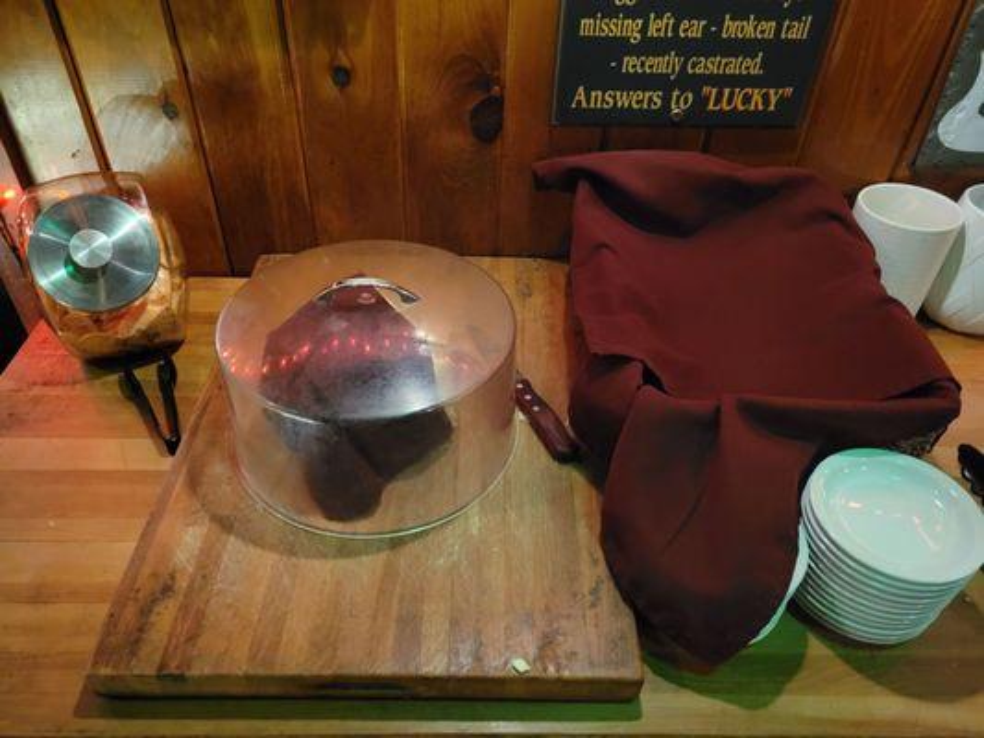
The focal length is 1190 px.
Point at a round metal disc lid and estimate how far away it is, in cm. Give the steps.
Location: (93, 253)
Opposite edges: (28, 244), (159, 262)
Size in the image = √((159 − 28)² + (262 − 244)²) = 132 px
Real size ≈ 12.0 cm
Distance from the camera = focal length × real size ÷ size in the image = 1190 × 12.0 ÷ 132 = 108.2 cm
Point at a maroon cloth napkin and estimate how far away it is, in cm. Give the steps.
Location: (728, 373)
Opposite edges: (717, 159), (732, 654)
Size in the image = √((732 − 717)² + (654 − 159)²) = 495 px
Real size ≈ 40.5 cm
Distance from the camera = focal length × real size ÷ size in the image = 1190 × 40.5 ÷ 495 = 97.4 cm
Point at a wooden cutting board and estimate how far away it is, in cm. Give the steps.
Location: (388, 589)
Opposite edges: (106, 622), (599, 550)
Size in the image = √((599 − 106)² + (622 − 550)²) = 498 px
Real size ≈ 38.6 cm
Distance from the camera = focal length × real size ÷ size in the image = 1190 × 38.6 ÷ 498 = 92.2 cm
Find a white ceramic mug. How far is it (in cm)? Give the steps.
Location: (909, 237)
Opposite edges: (898, 183), (918, 310)
Size in the image = √((918 − 898)² + (310 − 183)²) = 129 px
Real size ≈ 12.3 cm
Distance from the camera = focal length × real size ÷ size in the image = 1190 × 12.3 ÷ 129 = 113.5 cm
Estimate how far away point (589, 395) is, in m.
0.958
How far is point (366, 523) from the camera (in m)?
0.966
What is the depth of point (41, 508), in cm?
100.4
